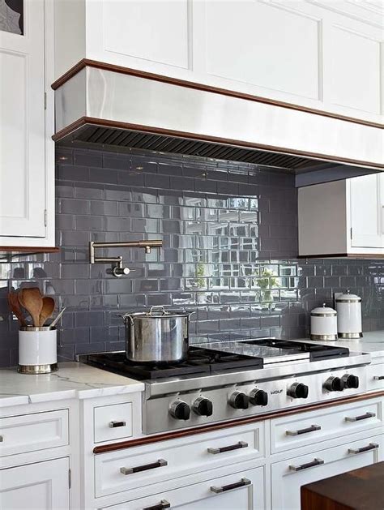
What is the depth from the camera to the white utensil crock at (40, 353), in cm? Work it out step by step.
Edge pixels: (37, 327), (37, 374)
Real size parallel to the image plane ≈ 19.4 cm
Size in pixels = 374 − 327 = 47 px
Focal length ≈ 580 px
Depth = focal length × real size ÷ size in pixels = 580 × 19.4 ÷ 47 = 239.4 cm
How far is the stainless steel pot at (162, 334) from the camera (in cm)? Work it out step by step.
Edge pixels: (125, 334), (189, 334)
Real size parallel to the image plane ≈ 26.9 cm
Size in pixels = 189 − 125 = 64 px
Depth = focal length × real size ÷ size in pixels = 580 × 26.9 ÷ 64 = 243.8 cm
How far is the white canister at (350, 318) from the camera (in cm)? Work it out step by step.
Edge pixels: (347, 290), (349, 339)
Real size parallel to the image plane ≈ 30.6 cm
Size in pixels = √((349 − 347)² + (339 − 290)²) = 49 px
Depth = focal length × real size ÷ size in pixels = 580 × 30.6 ÷ 49 = 362.2 cm
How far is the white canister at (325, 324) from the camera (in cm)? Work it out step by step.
Edge pixels: (323, 303), (323, 341)
Real size parallel to the image plane ≈ 22.5 cm
Size in pixels = 341 − 303 = 38 px
Depth = focal length × real size ÷ size in pixels = 580 × 22.5 ÷ 38 = 343.4 cm
